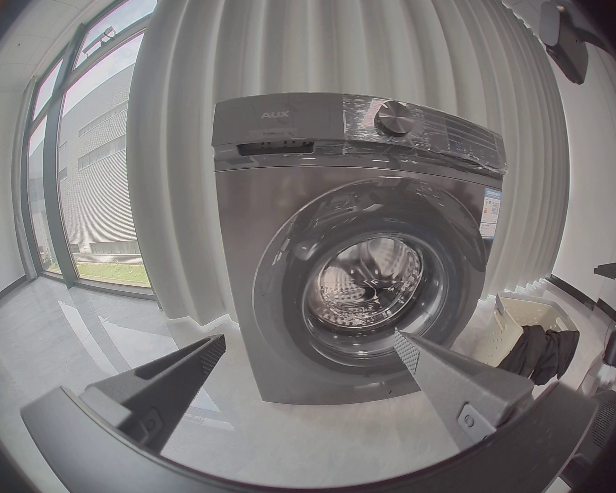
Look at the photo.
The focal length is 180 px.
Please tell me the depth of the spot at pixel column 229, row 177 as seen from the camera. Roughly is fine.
The distance between the lens and the spot at pixel column 229, row 177 is 27 cm.
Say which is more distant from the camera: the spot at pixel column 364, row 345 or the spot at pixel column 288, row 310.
Between the spot at pixel column 364, row 345 and the spot at pixel column 288, row 310, the more distant from the lens is the spot at pixel column 364, row 345.
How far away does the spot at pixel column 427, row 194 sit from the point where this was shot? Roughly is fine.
The distance from the camera to the spot at pixel column 427, row 194 comes out to 24 cm.
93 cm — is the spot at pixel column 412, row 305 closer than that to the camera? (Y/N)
Y
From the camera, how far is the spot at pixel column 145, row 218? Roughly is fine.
The distance from the camera to the spot at pixel column 145, row 218 is 66 cm.
